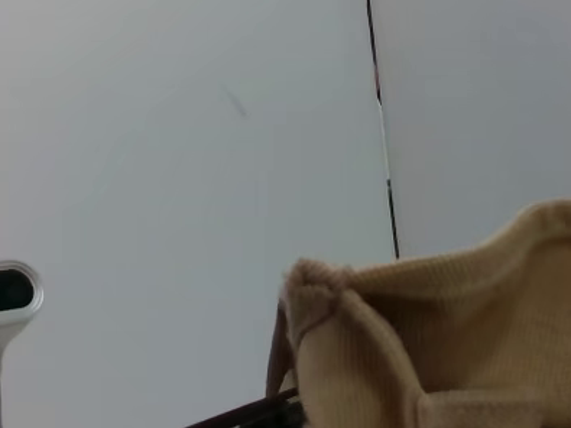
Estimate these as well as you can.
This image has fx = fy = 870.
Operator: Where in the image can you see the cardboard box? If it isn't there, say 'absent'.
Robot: absent
Operator: I want to know how far the grey panelled wall located at [161, 64] is from the camera. Tell me briefly. If it isn't there, say 'absent'.
Robot: 83.7 cm, roughly.
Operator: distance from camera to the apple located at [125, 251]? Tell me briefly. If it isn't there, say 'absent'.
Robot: absent
